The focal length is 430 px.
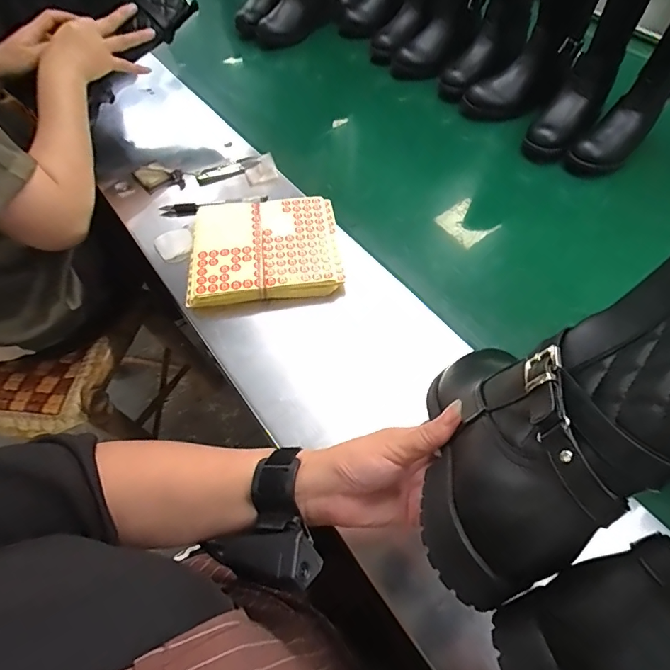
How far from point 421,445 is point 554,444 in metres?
0.100

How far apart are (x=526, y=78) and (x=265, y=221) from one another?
0.549 metres

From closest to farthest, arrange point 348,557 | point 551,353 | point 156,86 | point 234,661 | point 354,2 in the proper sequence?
point 234,661 < point 551,353 < point 348,557 < point 354,2 < point 156,86

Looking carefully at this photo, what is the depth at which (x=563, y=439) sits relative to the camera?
0.686 ft

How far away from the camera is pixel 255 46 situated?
941 mm

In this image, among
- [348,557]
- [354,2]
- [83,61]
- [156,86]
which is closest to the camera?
[348,557]

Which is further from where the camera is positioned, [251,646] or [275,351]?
[275,351]

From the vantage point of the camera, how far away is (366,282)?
0.918 m

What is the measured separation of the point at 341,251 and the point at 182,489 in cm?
64.0

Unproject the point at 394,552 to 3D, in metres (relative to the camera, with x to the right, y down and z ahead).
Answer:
(0.063, 0.231, 0.458)

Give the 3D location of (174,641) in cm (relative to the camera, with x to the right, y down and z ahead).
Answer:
(-7.3, 14.0, 19.7)

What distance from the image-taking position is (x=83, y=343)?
32.05 inches

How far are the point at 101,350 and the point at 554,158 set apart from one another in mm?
859

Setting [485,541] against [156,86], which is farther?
[156,86]

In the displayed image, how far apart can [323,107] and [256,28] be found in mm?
319

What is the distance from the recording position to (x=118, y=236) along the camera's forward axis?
725 millimetres

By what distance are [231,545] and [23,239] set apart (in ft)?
1.564

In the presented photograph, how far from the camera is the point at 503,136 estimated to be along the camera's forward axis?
2.712 feet

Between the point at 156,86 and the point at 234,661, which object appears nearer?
the point at 234,661

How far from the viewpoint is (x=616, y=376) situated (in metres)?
0.223

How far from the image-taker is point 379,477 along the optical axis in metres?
0.305

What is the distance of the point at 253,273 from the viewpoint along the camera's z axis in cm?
53.1

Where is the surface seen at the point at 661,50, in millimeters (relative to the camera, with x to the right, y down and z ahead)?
(468, -407, 617)
